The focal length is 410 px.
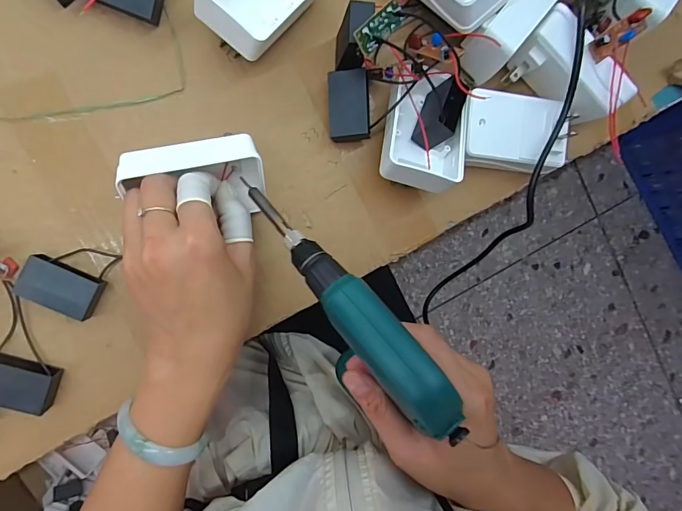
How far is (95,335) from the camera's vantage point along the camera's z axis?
0.29 metres

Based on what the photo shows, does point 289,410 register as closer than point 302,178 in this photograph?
No

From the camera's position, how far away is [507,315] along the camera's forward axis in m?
1.22

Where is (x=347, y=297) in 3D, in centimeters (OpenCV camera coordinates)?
(0.3, 2.2, 21.2)

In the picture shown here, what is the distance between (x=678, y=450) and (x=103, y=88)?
1793 mm

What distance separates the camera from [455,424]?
213mm

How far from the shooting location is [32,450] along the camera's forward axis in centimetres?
27.8

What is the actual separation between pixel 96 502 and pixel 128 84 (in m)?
0.28

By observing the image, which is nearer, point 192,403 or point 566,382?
point 192,403

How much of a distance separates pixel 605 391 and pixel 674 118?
0.79 meters

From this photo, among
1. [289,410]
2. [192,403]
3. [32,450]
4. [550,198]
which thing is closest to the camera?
[192,403]

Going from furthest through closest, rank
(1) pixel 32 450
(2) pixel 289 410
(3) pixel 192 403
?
(2) pixel 289 410 → (1) pixel 32 450 → (3) pixel 192 403

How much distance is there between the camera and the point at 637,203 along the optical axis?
1.28 metres

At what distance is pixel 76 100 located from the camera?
27.7 cm

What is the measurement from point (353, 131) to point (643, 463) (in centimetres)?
157.3

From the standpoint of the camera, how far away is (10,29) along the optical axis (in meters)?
0.27

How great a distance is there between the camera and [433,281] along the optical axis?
1.15 m

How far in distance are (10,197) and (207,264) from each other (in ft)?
0.55

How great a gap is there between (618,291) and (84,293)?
141.2cm

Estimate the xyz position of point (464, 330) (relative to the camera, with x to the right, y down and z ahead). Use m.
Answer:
(0.349, 0.216, 1.200)

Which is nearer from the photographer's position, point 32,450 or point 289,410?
point 32,450

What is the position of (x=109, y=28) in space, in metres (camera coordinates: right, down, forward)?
(-0.165, -0.162, 0.280)

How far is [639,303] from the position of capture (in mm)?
1302
